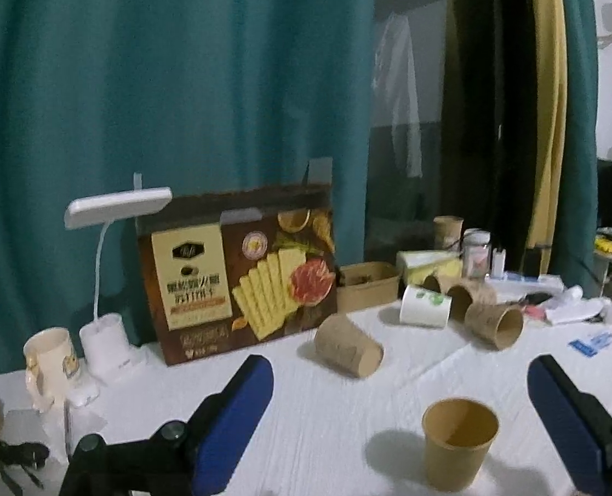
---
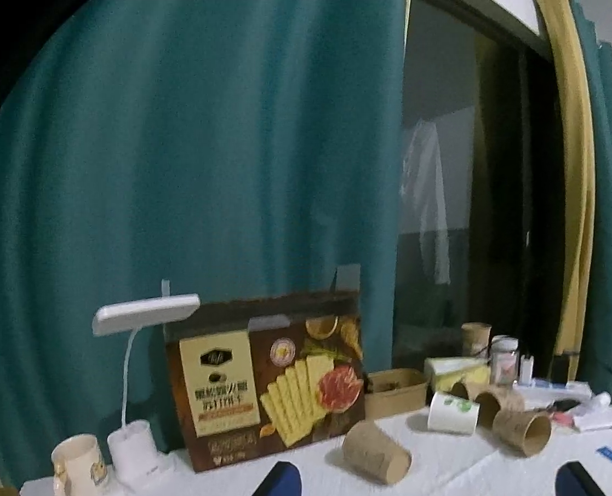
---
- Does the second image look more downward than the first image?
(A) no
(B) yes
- (A) no
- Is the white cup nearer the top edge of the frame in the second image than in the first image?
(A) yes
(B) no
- (B) no
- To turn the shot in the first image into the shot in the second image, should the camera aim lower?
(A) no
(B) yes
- (A) no
